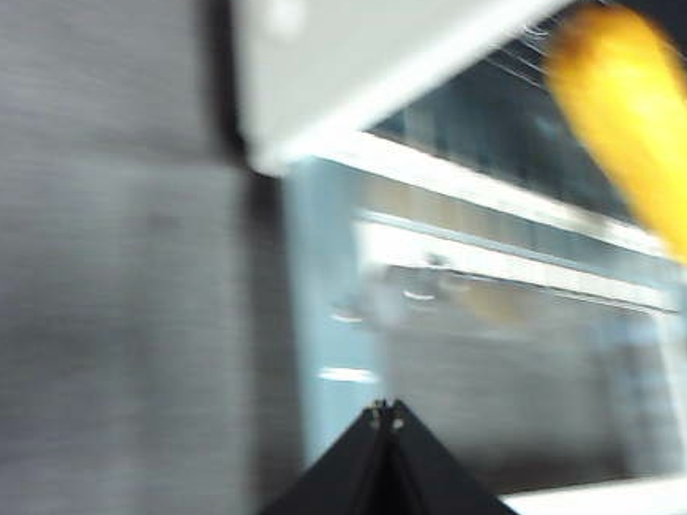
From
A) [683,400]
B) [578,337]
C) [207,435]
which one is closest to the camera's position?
[207,435]

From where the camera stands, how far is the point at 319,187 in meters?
0.278

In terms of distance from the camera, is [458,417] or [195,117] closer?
[195,117]

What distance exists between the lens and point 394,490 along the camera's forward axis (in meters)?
0.108

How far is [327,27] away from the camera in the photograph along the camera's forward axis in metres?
0.221

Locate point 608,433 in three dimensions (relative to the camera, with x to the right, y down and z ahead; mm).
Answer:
(148, 99, 391)

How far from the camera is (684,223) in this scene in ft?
1.016

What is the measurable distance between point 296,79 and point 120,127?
70mm

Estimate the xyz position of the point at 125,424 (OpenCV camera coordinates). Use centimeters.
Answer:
(-6.9, 5.3, 23.1)

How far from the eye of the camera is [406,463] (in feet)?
0.336

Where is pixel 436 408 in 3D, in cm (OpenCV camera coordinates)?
(4.2, 6.8, 31.6)

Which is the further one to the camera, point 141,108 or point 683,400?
point 683,400

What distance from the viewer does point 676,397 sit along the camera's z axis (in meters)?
0.442

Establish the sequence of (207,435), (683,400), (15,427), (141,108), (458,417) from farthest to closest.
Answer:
(683,400) → (458,417) → (141,108) → (207,435) → (15,427)

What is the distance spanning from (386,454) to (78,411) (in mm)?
145

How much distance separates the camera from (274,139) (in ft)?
0.795

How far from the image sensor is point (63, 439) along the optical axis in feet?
0.716

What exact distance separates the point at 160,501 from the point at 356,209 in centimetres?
13.1

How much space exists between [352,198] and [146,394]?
110 millimetres

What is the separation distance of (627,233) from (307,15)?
9.96 inches

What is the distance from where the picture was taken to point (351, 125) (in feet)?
0.762

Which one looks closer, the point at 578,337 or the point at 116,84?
the point at 116,84

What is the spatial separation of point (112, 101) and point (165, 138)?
0.069 feet
